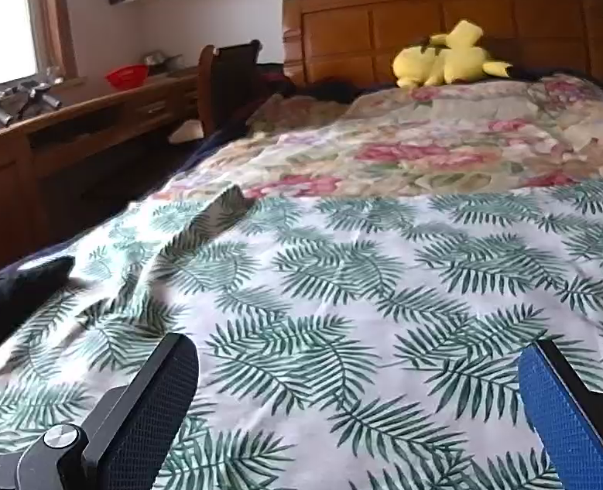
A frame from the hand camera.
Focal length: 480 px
camera to the spot at pixel (169, 305) longer than camera to the spot at pixel (16, 351)? (Y/N)
Y
I'd like to know the distance between the spot at pixel (169, 305) and the spot at pixel (492, 260). I need it in cm.
Straight line: 42.0 cm.
Distance of the spot at pixel (492, 260) from the lens? I need it in cm.
Depth: 56.9 cm.
Give me the range from the camera to the spot at pixel (393, 46). I need it in cm.
188.8 cm or so.
How far would I have to move to get from the spot at pixel (393, 46) to the spot at pixel (123, 198) in a straight line? I need it in cm.
About 127.0 cm, straight-line.
In three-dimensional space, how far apart are the spot at pixel (16, 351) and the spot at pixel (217, 445)? I need it in cm.
I'd say 32.1 cm.
How far back from the lens is the spot at pixel (123, 198)? I need it in cm.
Around 163.8 cm.
